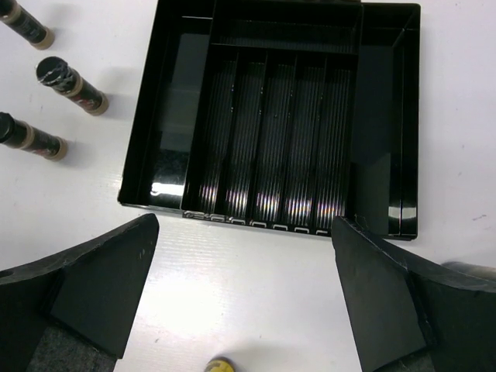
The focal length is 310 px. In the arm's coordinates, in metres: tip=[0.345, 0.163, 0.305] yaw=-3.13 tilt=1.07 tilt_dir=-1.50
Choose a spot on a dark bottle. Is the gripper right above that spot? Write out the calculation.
Dark bottle: pixel (18, 135)
Going straight down, the gripper lands at: (275, 236)
Error right in the picture ~ -0.322 m
Error up in the picture ~ 0.125 m
Picture right, in the arm's axes = (cos(yaw), sin(yaw)) = (cos(-3.13), sin(-3.13)) = (-1.000, -0.012)
Picture up, in the arm's axes = (-sin(yaw), cos(yaw)) = (0.012, -1.000)
Move = error right * picture right + error up * picture up = -0.322 * (-1.000, -0.012) + 0.125 * (0.012, -1.000) = (0.324, -0.121) m
Target = tip + move = (0.345, 0.163) + (0.324, -0.121) = (0.669, 0.042) m
Distance to move = sqrt(0.324**2 + (-0.121)**2) = 0.346 m
Lined up (within 0.02 m)? 0.346 >= 0.02, so no
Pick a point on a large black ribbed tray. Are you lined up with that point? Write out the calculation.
Large black ribbed tray: pixel (276, 120)
Going straight down, the gripper lands at: (275, 236)
Error right in the picture ~ 0.004 m
Error up in the picture ~ 0.170 m
Picture right, in the arm's axes = (cos(yaw), sin(yaw)) = (cos(-3.13), sin(-3.13)) = (-1.000, -0.012)
Picture up, in the arm's axes = (-sin(yaw), cos(yaw)) = (0.012, -1.000)
Move = error right * picture right + error up * picture up = 0.004 * (-1.000, -0.012) + 0.170 * (0.012, -1.000) = (-0.002, -0.170) m
Target = tip + move = (0.345, 0.163) + (-0.002, -0.170) = (0.343, -0.007) m
Distance to move = sqrt((-0.002)**2 + (-0.170)**2) = 0.170 m
Lined up (within 0.02 m)? 0.170 >= 0.02, so no
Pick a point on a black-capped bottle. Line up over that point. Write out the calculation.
Black-capped bottle: pixel (54, 73)
Going straight down, the gripper lands at: (275, 236)
Error right in the picture ~ -0.271 m
Error up in the picture ~ 0.200 m
Picture right, in the arm's axes = (cos(yaw), sin(yaw)) = (cos(-3.13), sin(-3.13)) = (-1.000, -0.012)
Picture up, in the arm's axes = (-sin(yaw), cos(yaw)) = (0.012, -1.000)
Move = error right * picture right + error up * picture up = -0.271 * (-1.000, -0.012) + 0.200 * (0.012, -1.000) = (0.273, -0.197) m
Target = tip + move = (0.345, 0.163) + (0.273, -0.197) = (0.618, -0.034) m
Distance to move = sqrt(0.273**2 + (-0.197)**2) = 0.337 m
Already lined up (within 0.02 m)? 0.337 >= 0.02, so no
